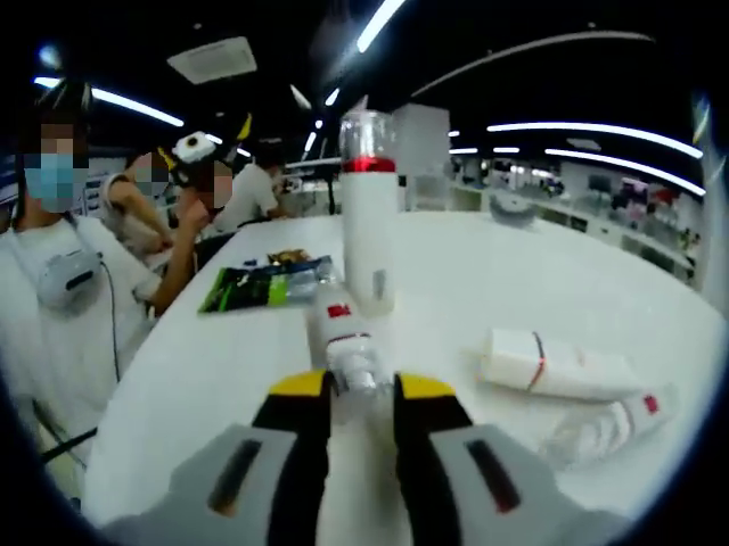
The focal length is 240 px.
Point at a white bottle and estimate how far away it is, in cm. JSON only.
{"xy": [368, 176], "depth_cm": 15.8}
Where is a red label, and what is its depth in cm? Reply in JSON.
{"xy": [337, 309], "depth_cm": 15.7}
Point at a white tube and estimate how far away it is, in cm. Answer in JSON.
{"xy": [522, 361], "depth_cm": 10.0}
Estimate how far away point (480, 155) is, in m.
4.52
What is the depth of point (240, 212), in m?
1.52
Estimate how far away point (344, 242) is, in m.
0.19
